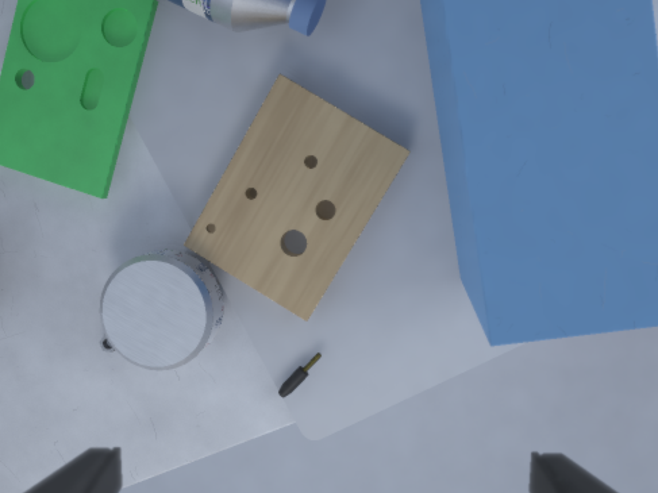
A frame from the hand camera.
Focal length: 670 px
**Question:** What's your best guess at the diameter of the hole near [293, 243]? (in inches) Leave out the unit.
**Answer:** 0.8

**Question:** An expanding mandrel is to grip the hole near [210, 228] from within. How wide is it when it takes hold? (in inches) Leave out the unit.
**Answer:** 0.3

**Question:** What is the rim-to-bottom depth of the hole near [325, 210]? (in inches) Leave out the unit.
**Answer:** 0.5

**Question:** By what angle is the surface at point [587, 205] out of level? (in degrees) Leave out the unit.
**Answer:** 0

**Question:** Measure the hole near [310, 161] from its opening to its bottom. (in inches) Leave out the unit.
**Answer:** 0.4

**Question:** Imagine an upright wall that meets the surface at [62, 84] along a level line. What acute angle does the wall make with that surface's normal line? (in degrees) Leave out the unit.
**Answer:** 0

